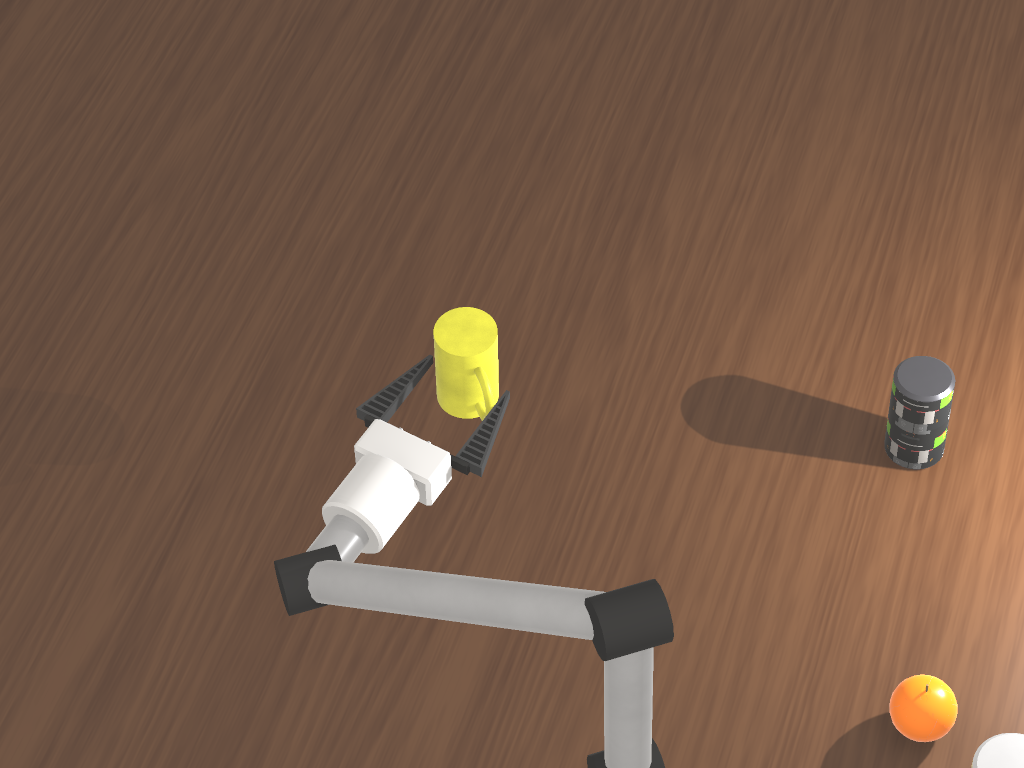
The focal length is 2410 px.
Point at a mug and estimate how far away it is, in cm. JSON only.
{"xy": [466, 362], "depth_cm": 250.9}
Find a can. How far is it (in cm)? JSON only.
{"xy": [919, 412], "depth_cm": 258.5}
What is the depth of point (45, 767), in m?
2.440
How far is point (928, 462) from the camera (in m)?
2.651
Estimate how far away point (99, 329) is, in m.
2.839
